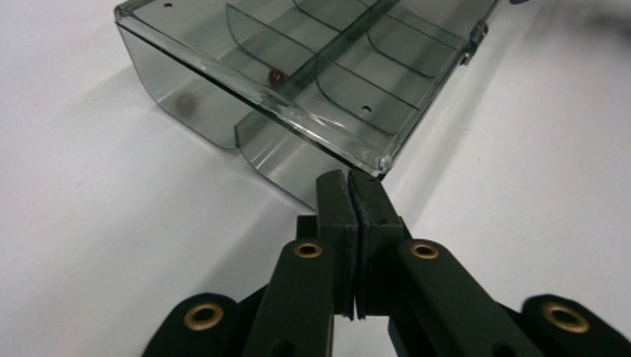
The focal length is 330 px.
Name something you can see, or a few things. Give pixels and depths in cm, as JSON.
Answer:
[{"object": "clasp", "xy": [472, 40], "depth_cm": 16.2}, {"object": "small reddish bead", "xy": [276, 73], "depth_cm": 18.7}]

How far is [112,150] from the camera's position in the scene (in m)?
0.153

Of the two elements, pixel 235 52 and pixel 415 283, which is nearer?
pixel 415 283

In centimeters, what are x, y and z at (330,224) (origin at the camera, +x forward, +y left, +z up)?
(7.8, -0.4, -1.1)

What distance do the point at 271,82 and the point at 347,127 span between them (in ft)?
0.164

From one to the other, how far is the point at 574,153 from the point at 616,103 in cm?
7.3

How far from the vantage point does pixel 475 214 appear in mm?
164

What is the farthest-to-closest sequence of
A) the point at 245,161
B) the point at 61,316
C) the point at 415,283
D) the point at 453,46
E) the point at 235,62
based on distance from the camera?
the point at 453,46
the point at 235,62
the point at 245,161
the point at 61,316
the point at 415,283

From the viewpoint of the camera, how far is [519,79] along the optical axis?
0.741 feet

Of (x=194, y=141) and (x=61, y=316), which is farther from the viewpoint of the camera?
(x=194, y=141)

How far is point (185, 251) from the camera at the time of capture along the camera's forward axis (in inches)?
5.29

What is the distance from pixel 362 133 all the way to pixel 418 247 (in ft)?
0.366

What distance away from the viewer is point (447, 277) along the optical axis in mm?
63

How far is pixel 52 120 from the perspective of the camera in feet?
0.517

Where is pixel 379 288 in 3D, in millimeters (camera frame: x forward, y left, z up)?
(79, -15, -27)

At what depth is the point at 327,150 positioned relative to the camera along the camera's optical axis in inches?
4.05

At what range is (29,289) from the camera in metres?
0.120

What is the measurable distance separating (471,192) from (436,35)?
126mm
